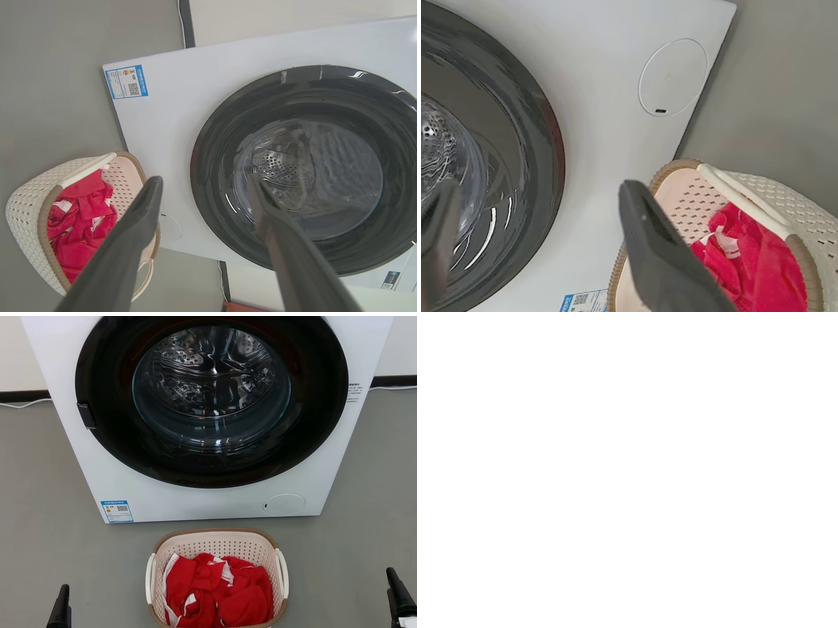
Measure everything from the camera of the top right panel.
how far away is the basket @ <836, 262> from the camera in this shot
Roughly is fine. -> Around 33 cm.
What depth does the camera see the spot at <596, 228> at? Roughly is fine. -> 59 cm, roughly.
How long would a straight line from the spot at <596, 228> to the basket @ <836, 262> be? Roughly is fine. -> About 33 cm.
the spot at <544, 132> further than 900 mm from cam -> No.
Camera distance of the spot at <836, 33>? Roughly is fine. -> Roughly 42 cm from the viewpoint.
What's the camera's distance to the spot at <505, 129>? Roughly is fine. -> 42 cm or so.
